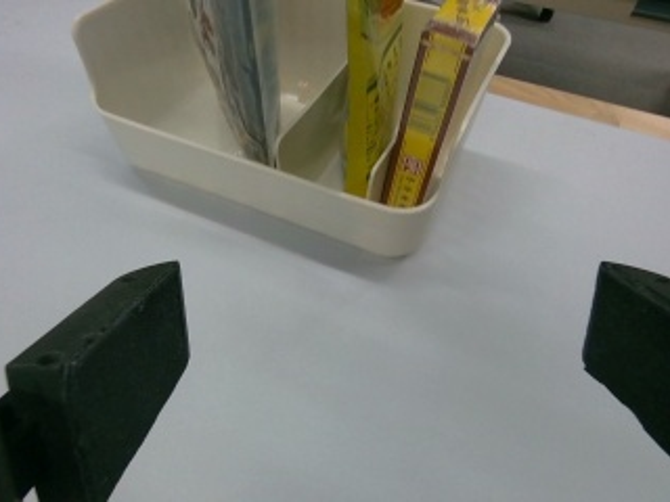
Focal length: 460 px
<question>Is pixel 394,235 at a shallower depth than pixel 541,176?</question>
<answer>Yep.</answer>
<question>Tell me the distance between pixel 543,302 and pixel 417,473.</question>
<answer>About 12.1 cm.</answer>
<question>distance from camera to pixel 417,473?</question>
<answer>About 19.5 cm.</answer>
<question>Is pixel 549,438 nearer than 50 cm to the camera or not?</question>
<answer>Yep.</answer>
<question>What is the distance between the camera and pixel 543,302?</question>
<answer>About 25.3 cm.</answer>
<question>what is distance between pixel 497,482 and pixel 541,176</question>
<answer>About 21.3 cm.</answer>
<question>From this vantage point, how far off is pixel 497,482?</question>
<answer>About 19.3 cm.</answer>
